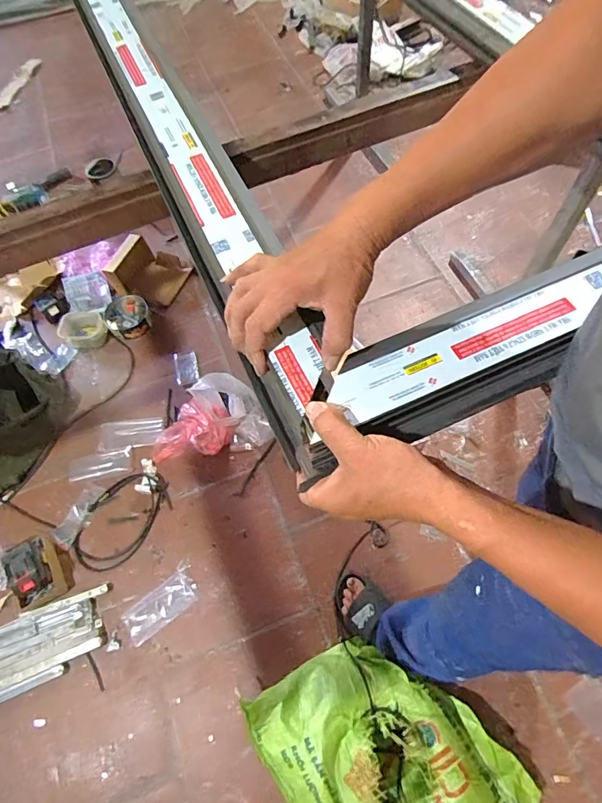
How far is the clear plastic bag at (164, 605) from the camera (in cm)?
114.6
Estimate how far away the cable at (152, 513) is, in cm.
125.0
